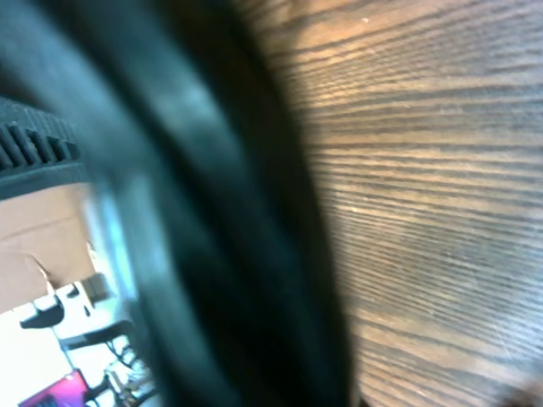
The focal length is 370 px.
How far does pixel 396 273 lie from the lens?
0.483 feet

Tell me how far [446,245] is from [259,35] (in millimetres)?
115

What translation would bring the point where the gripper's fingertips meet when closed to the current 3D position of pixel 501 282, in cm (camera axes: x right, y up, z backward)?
(6.8, 0.9, -1.8)

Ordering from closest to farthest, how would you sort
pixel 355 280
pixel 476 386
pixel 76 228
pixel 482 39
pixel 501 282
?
1. pixel 482 39
2. pixel 501 282
3. pixel 476 386
4. pixel 355 280
5. pixel 76 228

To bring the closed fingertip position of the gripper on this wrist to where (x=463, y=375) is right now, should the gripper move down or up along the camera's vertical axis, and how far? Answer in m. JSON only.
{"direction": "down", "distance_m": 0.033}

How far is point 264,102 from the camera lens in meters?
0.17

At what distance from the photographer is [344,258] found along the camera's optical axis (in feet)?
0.56

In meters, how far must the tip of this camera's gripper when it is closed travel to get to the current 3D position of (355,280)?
0.08

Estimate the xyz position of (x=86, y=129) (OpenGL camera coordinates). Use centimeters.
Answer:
(-6.2, 2.5, -12.5)

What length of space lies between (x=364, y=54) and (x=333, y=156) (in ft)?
0.14

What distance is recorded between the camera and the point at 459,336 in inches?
5.26

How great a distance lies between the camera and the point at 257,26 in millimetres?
158

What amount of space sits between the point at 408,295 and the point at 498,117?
7.9cm

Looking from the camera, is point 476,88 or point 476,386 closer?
point 476,88

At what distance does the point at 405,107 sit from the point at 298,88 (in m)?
0.05

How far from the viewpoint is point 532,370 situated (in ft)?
0.38

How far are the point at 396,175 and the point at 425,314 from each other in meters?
0.06

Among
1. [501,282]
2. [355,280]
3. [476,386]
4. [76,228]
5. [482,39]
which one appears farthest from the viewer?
[76,228]

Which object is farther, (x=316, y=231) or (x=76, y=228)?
(x=76, y=228)

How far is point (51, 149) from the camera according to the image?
0.12 meters

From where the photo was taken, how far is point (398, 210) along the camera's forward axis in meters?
0.14

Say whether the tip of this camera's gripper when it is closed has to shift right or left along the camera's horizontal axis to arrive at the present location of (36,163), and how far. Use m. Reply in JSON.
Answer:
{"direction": "left", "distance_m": 0.081}

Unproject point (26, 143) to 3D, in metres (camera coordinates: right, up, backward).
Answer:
(-0.077, 0.019, -0.119)

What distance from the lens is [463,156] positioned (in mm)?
108

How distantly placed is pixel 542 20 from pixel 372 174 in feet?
0.23

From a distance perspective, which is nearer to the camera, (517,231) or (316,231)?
(517,231)

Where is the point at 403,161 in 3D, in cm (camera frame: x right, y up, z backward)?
(4.6, 1.5, -12.6)
